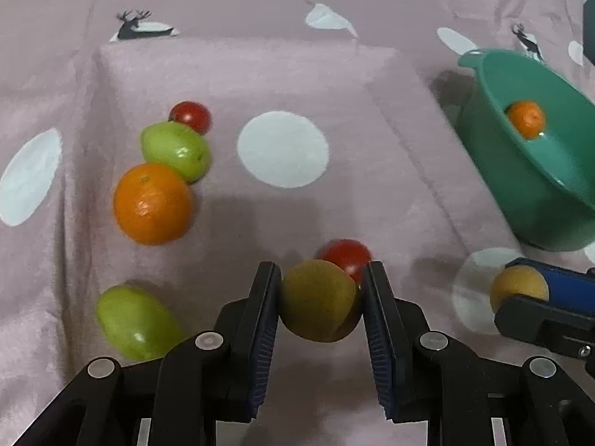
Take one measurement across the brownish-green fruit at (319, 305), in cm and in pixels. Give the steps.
Actual size: about 2.6 cm
Edges: (318, 342), (322, 260)
Size in pixels = sqrt((322 - 318)^2 + (342 - 260)^2) = 82 px
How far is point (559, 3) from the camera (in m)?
0.553
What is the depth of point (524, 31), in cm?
54.3
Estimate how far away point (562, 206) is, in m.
0.213
